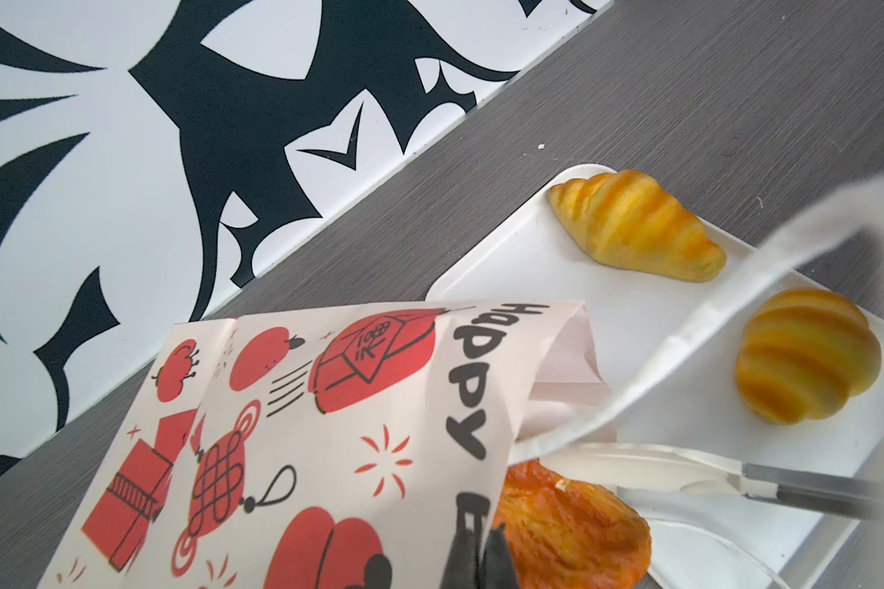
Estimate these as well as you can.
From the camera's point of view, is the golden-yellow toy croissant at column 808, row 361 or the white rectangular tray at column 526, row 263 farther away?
the white rectangular tray

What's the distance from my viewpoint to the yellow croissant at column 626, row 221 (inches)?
roughly 11.8 inches

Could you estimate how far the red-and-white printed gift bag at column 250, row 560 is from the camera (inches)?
roughly 4.9 inches

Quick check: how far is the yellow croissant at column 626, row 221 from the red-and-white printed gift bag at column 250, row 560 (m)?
roughly 0.296 meters

